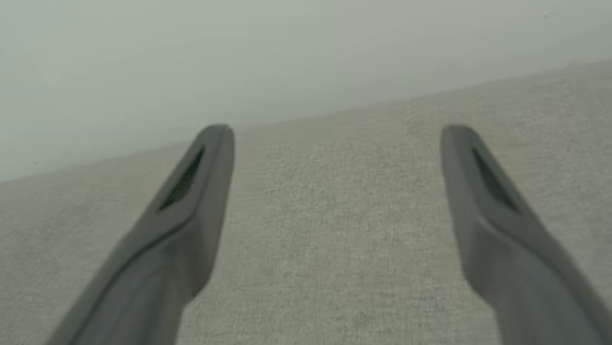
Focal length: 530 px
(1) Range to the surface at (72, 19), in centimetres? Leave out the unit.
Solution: 65.1
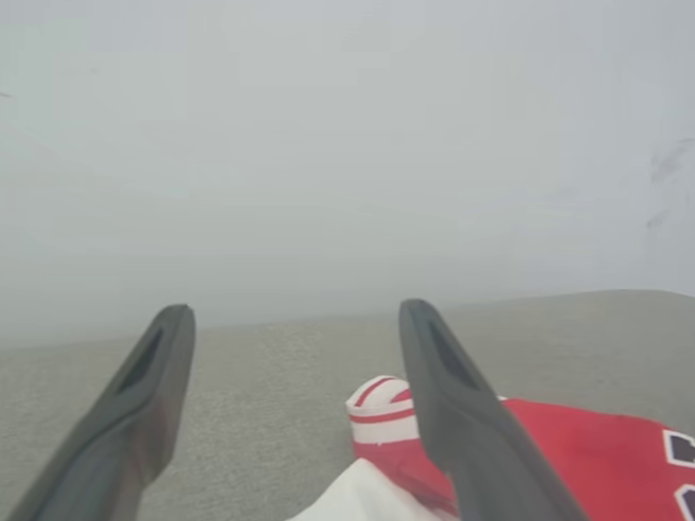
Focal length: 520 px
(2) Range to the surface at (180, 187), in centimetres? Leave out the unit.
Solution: 51.0
